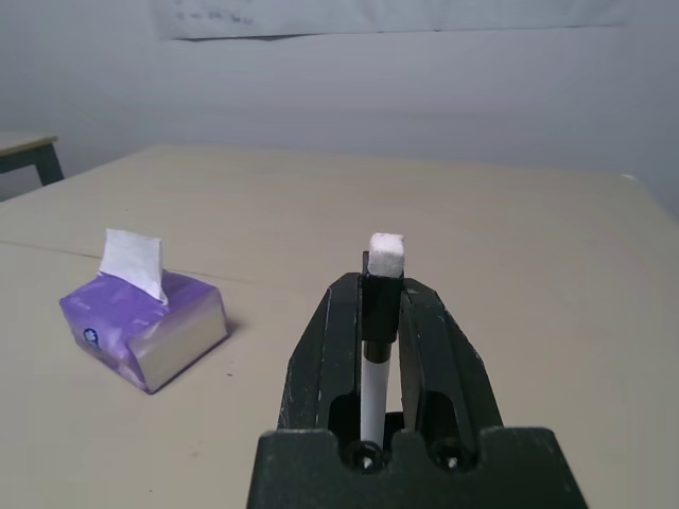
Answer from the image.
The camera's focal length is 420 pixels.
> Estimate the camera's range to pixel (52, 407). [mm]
347 millimeters
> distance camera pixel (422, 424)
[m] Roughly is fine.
0.08 meters
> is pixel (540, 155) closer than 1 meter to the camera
No
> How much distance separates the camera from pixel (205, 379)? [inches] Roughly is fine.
15 inches
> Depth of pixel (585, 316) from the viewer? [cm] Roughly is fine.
45 centimeters
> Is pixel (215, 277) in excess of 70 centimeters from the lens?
No
